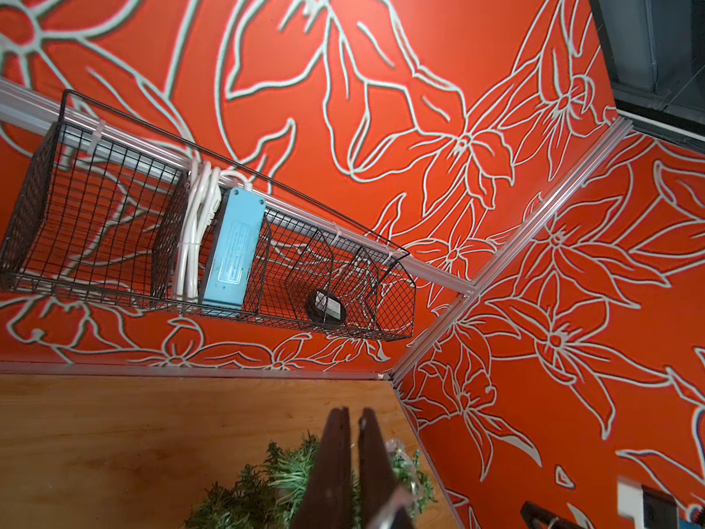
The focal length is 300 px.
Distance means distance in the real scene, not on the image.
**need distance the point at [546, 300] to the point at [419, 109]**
59.0cm

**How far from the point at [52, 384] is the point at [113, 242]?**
24.3cm

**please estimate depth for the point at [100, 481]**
43.0cm

